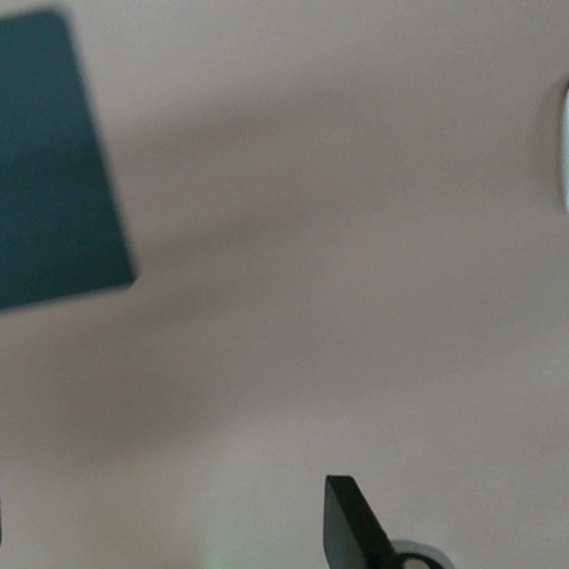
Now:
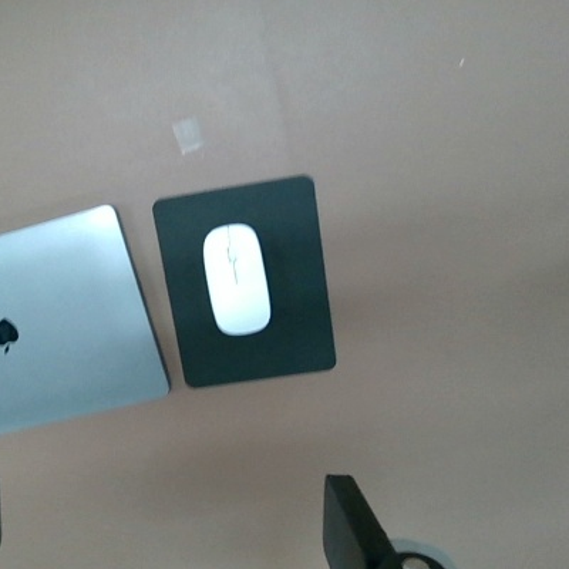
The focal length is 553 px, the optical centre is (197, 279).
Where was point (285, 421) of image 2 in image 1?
[80, 350]
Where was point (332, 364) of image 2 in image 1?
[132, 278]
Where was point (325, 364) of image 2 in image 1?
[121, 277]
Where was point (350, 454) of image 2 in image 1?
[167, 381]
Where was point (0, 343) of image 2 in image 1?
out of view
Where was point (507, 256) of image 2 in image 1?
[348, 123]
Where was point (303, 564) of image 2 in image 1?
[127, 501]
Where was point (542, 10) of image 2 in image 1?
out of view
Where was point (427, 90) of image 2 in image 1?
out of view
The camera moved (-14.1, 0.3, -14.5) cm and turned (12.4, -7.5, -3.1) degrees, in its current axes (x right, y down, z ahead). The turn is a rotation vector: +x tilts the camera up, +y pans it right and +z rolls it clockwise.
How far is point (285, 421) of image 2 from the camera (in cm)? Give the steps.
In image 1: (80, 350)
Lens distortion: small
Without the rotation = (80, 350) rotated by (-12.4, 7.5, 3.1) degrees = (143, 470)
Shift in x = 143 - 285 = -142 px
Pixels from centre = 143 - 197 = -54 px
Depth = (focal length * move right - pixels from centre * move ahead) / shift = (553 * (-14.1) - (-54) * (-14.5)) / (-142) = (-7797.3 - 783) / (-142) = -8580.3 / (-142) = 60.4 cm
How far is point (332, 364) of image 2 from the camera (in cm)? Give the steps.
In image 1: (132, 278)
Lens distortion: small
Without the rotation = (132, 278) rotated by (-12.4, 7.5, 3.1) degrees = (201, 398)
Shift in x = 201 - 332 = -131 px
Pixels from centre = 201 - 197 = 4 px
Depth = (focal length * move right - pixels from centre * move ahead) / shift = (553 * (-14.1) - 4 * (-14.5)) / (-131) = (-7797.3 - (-58)) / (-131) = -7739.3 / (-131) = 59.1 cm
